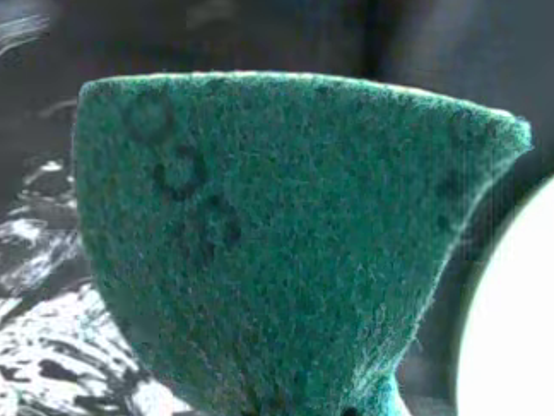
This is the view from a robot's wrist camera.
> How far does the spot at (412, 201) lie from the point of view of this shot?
about 81mm
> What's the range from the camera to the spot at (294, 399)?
about 81mm
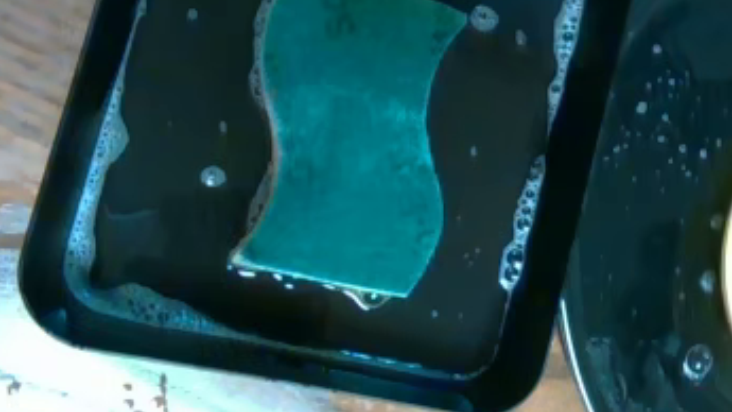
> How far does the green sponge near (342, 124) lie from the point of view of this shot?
about 283mm
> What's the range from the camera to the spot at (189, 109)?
about 273mm
